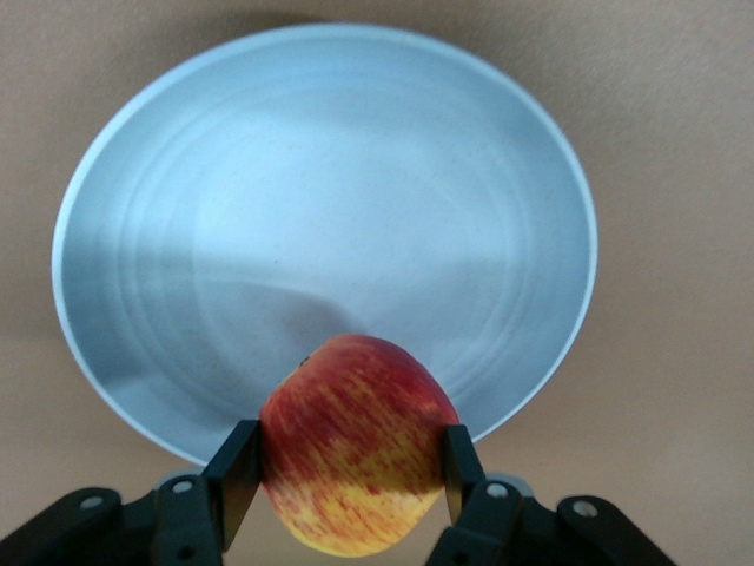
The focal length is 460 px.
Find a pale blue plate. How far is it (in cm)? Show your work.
Location: (330, 212)
Opposite edges: (51, 262), (594, 215)
Size in the image = sqrt((594 - 51)^2 + (262 - 215)^2) = 545 px
Physical size: about 18.8 cm
Depth = focal length * physical size / size in the image = 460 * 18.8 / 545 = 15.9 cm
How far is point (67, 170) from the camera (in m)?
0.160
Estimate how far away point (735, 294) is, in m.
0.239
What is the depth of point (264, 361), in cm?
20.8
